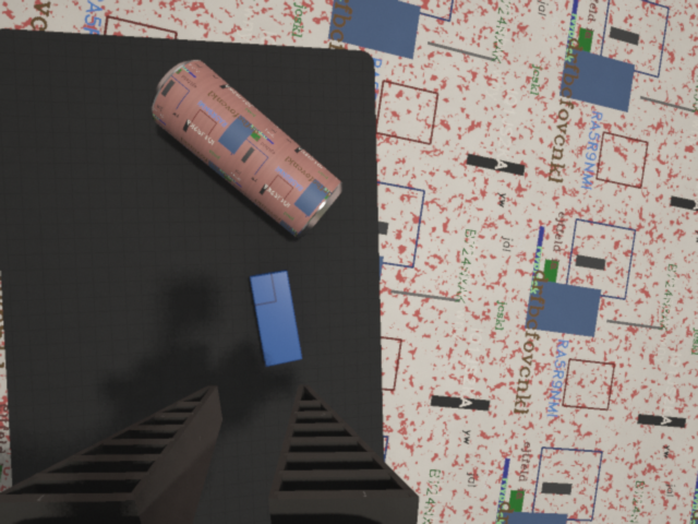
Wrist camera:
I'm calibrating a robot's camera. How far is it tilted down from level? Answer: ~80°
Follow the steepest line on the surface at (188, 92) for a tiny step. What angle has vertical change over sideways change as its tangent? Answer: ~0°
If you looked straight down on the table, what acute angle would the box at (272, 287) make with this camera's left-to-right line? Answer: ~81°
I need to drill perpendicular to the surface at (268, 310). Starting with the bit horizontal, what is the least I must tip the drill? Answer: ~90°
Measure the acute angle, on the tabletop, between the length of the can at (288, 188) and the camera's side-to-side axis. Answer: ~39°
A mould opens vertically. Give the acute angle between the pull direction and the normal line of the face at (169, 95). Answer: ~20°
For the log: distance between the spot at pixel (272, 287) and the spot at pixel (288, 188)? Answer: ~78 millimetres
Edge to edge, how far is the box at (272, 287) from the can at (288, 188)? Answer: ~27 millimetres
